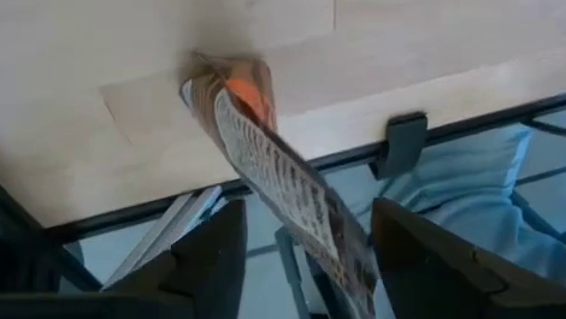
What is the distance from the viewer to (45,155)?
0.194 meters

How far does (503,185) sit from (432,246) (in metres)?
0.722

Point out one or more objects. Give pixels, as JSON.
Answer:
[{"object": "orange packet", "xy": [284, 183]}]

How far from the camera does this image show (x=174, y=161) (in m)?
0.223

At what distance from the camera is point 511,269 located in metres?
0.068

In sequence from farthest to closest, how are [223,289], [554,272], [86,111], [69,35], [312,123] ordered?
[554,272] → [312,123] → [86,111] → [69,35] → [223,289]

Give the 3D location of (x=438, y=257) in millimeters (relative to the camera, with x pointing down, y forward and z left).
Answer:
(18, 72, -28)

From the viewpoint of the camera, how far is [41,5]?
0.460 ft

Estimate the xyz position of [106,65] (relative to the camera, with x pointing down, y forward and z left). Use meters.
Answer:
(-0.041, 0.166, 0.077)

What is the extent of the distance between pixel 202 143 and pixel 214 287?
0.153 meters

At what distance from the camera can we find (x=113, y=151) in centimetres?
20.4

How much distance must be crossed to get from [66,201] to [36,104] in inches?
2.90

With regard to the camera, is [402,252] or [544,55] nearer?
[402,252]

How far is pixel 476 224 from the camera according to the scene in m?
0.650

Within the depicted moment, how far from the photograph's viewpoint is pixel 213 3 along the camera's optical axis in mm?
158

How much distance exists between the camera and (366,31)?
7.45 inches

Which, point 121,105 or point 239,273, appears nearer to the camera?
point 239,273

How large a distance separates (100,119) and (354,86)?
0.133 m
